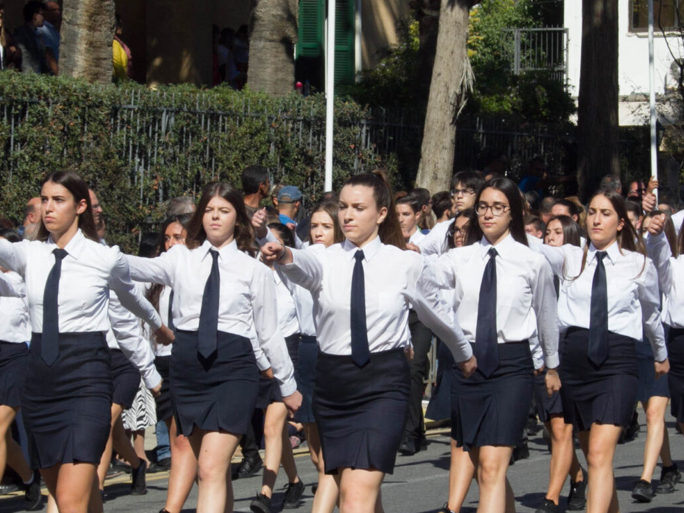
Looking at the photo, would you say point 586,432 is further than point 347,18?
No

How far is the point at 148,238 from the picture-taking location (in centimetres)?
1074

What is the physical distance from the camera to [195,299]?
298 inches

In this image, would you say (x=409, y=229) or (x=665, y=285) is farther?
(x=409, y=229)

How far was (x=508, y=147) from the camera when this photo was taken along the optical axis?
22899 millimetres

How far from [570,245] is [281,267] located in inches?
155

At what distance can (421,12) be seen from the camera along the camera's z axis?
22.7 metres

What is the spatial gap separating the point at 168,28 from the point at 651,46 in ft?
25.6

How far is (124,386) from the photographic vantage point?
930 centimetres

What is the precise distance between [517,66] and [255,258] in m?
28.6

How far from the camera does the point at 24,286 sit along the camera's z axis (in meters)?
7.09

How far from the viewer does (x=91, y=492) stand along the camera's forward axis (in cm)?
681

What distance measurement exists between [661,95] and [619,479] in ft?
81.2

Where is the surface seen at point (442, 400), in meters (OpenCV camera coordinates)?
(0.83, 1.19, 12.05)

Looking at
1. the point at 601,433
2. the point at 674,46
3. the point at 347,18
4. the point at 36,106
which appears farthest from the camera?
the point at 674,46

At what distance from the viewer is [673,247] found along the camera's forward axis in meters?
9.01

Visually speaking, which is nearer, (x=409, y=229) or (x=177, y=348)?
(x=177, y=348)

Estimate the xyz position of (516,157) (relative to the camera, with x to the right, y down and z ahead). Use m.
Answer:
(2.76, -1.56, 23.14)

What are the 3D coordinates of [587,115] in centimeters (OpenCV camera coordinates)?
(370, -212, 2213)

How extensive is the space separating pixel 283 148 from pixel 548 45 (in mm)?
22675

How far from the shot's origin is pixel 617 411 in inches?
314

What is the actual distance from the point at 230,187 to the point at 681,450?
243 inches

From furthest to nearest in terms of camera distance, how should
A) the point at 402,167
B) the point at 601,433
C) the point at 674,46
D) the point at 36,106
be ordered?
the point at 674,46
the point at 402,167
the point at 36,106
the point at 601,433
